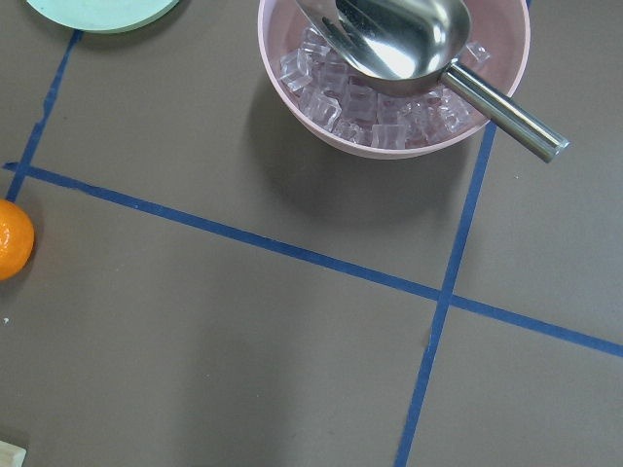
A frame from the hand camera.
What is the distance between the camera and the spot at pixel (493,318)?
39.7 cm or so.

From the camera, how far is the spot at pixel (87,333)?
39.5 cm or so.

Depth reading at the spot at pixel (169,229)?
Depth: 40.7 cm.

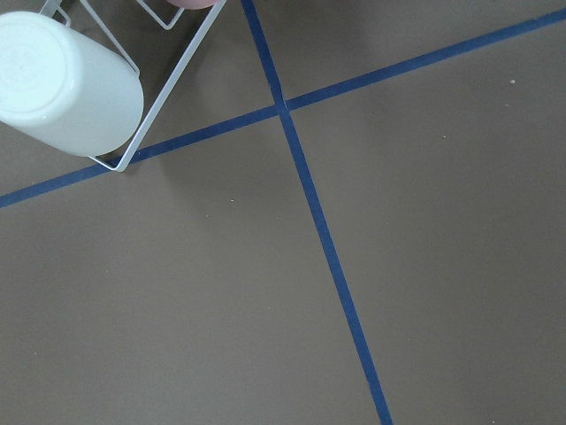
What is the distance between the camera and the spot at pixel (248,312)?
36.4 cm or so.

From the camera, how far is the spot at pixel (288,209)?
36.3 cm or so.

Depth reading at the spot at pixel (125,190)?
Depth: 36.6 cm.

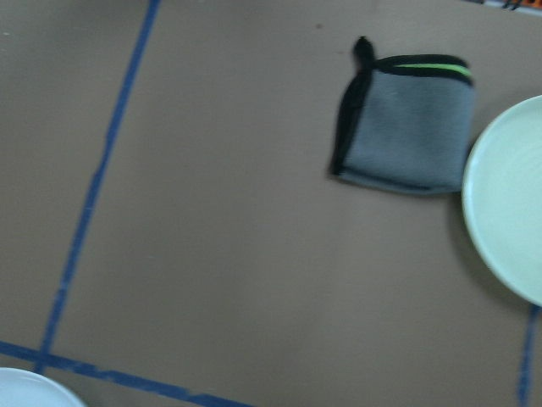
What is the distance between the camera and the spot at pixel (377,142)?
34.4 cm or so.

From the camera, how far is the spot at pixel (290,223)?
34.5 cm or so.

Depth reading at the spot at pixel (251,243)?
Depth: 34.2 cm.

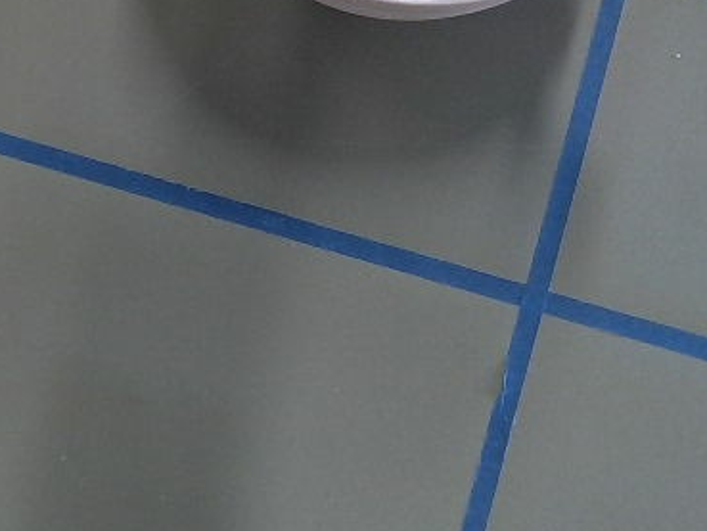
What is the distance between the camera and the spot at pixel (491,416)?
40.0 cm or so.

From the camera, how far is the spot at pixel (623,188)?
41.0 cm or so.

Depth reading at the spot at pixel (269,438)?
Depth: 39.2 cm.

